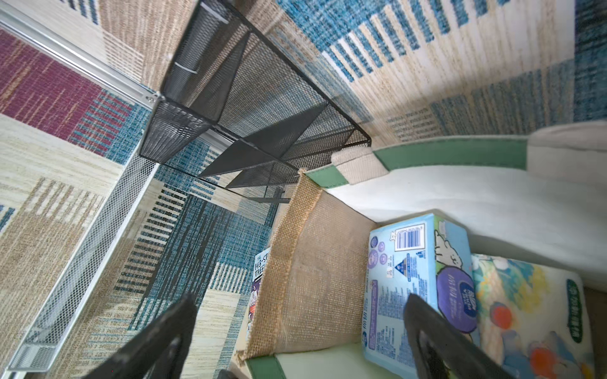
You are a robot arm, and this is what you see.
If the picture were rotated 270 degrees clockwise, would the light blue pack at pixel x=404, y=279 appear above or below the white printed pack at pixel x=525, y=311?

below

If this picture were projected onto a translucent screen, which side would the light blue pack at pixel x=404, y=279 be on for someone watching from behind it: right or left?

left

